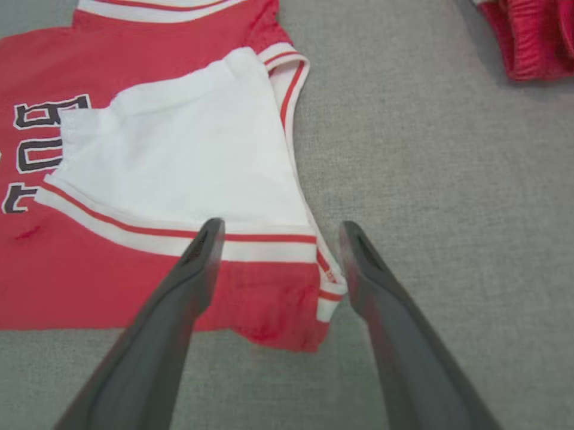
- what is distance of the surface at (448, 31) to the camera
[centimeters] A rough figure will do.
- It's roughly 18 cm from the lens.
- Straight-line distance, the surface at (42, 404) to the surface at (516, 94)? [centimeters] A rough figure will do.
- About 31 cm apart.
- Distance, the surface at (448, 31) to the surface at (528, 168)? [centimeters] A rough figure will do.
- Just about 10 cm.
- I want to know how far the surface at (175, 98) is from the camera. [centimeters] A rough figure will do.
- 18 cm from the camera.
- Depth of the surface at (266, 117) from the viewer? [centimeters] A rough figure will do.
- 16 cm from the camera.
